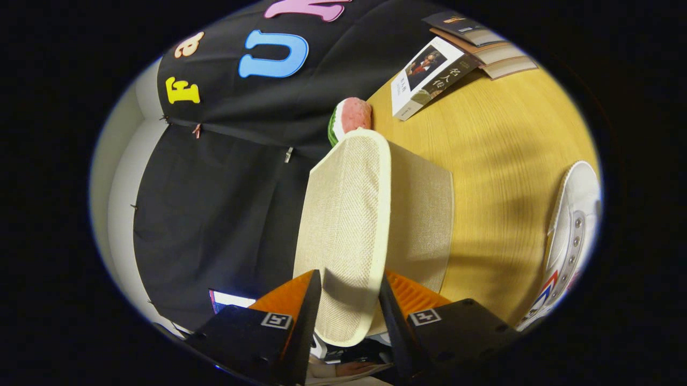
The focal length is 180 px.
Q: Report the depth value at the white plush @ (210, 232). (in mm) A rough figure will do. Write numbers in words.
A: not found
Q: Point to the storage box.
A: (424, 220)
